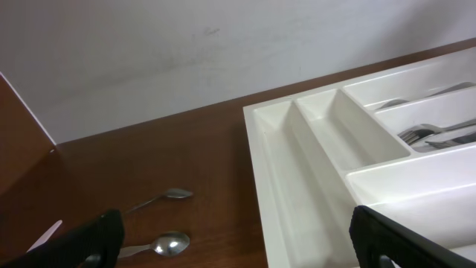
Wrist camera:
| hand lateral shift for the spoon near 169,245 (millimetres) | left: 82 |
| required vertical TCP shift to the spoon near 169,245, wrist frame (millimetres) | down: 170 |
